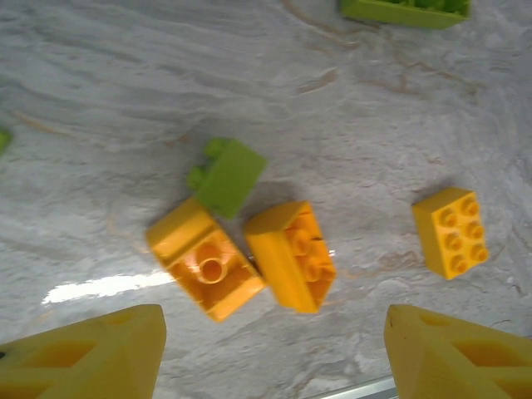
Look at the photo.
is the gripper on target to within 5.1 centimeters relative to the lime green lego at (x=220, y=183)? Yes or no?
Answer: Yes
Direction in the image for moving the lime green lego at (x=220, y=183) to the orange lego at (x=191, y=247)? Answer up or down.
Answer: Down
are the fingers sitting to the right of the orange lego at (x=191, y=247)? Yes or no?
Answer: Yes
